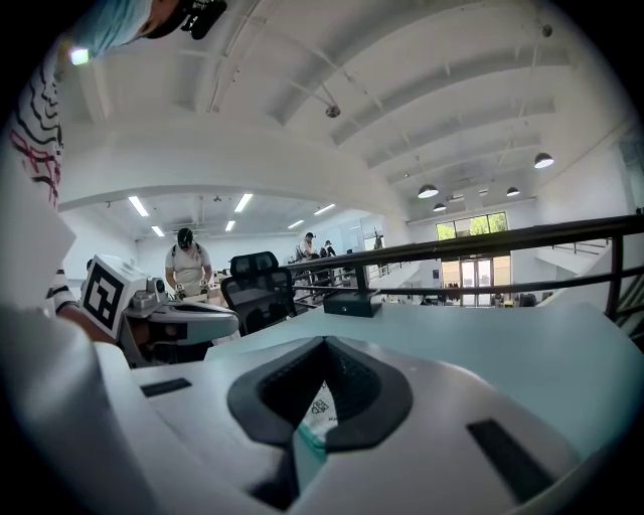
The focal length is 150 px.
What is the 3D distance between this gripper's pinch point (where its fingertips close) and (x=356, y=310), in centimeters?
55.6

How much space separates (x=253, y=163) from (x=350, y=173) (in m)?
2.664

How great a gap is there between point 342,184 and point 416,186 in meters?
3.457

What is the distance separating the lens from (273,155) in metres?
2.332

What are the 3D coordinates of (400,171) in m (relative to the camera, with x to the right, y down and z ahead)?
(2.634, -3.033, 4.443)

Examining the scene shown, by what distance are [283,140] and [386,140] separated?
263.7 centimetres

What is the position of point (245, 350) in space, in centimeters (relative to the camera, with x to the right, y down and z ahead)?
(-28.0, 32.2, 46.0)

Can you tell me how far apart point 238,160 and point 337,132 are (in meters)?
2.393

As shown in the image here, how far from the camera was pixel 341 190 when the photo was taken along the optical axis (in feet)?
11.342

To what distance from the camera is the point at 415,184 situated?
4799 mm

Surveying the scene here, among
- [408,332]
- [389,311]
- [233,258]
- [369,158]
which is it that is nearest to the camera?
[408,332]

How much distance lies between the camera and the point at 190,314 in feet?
0.431

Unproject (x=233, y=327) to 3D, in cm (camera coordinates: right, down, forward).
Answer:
(-10.6, 8.0, 15.6)

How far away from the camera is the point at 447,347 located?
29.6cm

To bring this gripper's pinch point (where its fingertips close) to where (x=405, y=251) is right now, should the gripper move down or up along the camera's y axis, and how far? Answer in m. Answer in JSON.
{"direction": "up", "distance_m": 0.093}

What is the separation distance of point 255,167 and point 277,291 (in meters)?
2.112

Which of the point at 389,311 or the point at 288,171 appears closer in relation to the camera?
the point at 389,311

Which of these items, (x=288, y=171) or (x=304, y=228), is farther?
(x=304, y=228)

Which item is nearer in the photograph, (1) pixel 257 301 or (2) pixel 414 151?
(1) pixel 257 301

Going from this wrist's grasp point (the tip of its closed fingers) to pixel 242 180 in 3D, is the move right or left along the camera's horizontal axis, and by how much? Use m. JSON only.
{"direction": "left", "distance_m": 1.200}

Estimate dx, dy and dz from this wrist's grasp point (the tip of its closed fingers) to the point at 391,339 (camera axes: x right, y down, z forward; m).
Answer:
(0.213, 0.187, 0.301)

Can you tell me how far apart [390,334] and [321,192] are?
3077mm

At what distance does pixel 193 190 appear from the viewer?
61.05 inches

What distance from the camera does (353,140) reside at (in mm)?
3182

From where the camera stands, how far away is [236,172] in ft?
6.218

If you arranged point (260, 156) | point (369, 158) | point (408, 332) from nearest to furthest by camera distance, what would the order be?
point (408, 332), point (260, 156), point (369, 158)

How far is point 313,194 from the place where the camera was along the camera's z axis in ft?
9.402
